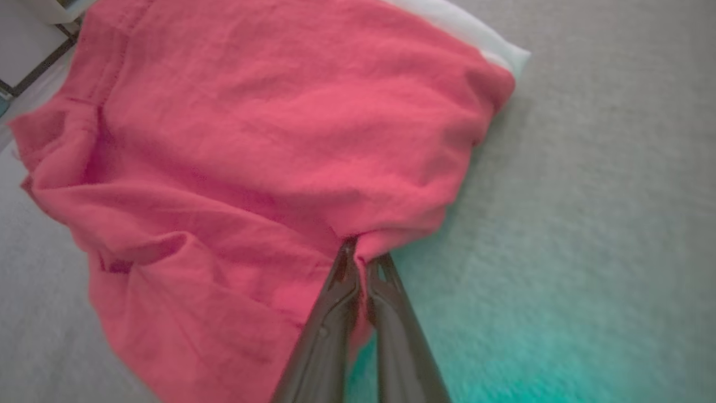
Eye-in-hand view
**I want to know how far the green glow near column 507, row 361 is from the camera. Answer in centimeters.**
It's roughly 7.9 cm from the lens.

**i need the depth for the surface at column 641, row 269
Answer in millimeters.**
Maybe 80 mm.

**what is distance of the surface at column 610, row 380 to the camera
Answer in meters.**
Looks like 0.070 m.

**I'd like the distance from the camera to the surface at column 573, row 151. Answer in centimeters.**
Estimated at 10.6 cm.

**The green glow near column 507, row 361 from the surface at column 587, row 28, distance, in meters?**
0.164 m

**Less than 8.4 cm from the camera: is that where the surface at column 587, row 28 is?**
No

